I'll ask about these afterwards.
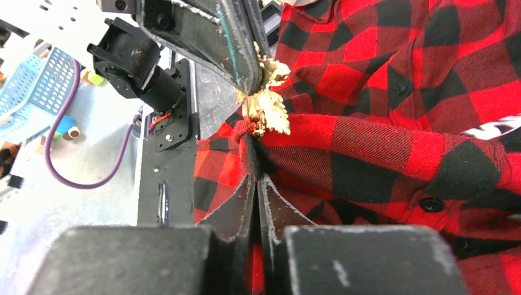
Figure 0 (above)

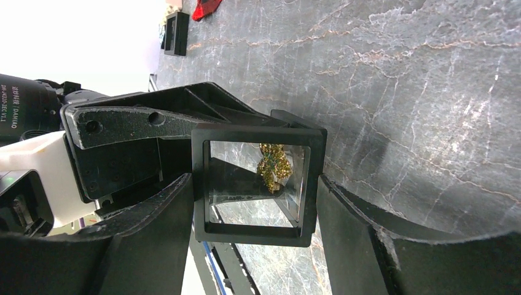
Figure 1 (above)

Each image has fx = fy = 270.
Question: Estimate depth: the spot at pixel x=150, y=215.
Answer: 8.7 cm

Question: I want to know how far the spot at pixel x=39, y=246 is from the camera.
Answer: 4.3 cm

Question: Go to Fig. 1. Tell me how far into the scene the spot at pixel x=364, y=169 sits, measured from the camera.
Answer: 15.6 cm

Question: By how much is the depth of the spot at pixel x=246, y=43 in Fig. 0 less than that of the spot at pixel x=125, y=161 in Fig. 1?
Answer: 5.2 cm

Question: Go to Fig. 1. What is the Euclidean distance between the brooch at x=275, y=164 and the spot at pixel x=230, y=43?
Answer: 20.8 cm

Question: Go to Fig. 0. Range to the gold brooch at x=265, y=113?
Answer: 13.0 cm

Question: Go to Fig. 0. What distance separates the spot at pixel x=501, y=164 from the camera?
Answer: 12.7 cm

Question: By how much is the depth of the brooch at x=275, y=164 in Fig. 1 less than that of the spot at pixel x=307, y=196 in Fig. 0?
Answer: 3.1 cm

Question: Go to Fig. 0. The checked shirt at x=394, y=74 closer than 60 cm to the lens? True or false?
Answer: true

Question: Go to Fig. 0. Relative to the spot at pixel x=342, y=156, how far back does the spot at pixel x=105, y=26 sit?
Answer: 19.8 cm

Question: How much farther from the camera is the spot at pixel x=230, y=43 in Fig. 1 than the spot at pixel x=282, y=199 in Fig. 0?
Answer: 20.7 cm

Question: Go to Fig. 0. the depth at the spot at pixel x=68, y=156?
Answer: 57.2 cm

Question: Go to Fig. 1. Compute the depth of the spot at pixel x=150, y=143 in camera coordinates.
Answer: 18.6 cm

